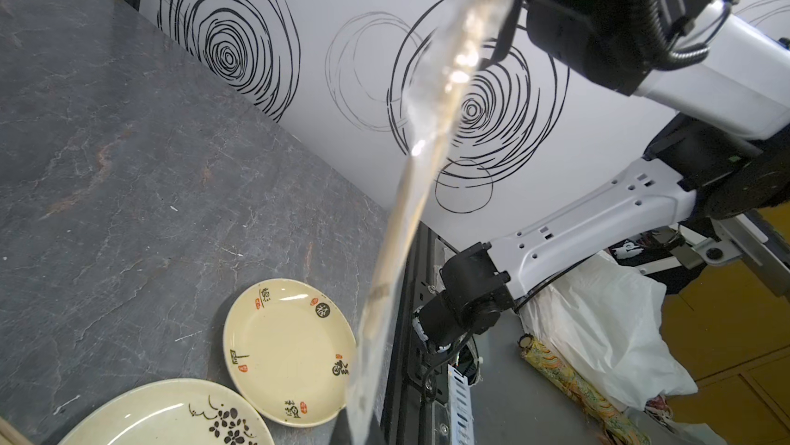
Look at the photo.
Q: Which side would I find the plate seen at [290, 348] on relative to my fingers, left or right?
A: left
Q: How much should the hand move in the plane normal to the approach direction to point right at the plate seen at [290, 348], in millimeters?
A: 67mm left, then 155mm down
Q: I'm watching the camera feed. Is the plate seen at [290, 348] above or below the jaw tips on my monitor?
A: above
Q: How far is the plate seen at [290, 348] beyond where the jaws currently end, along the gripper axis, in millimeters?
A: approx. 185mm
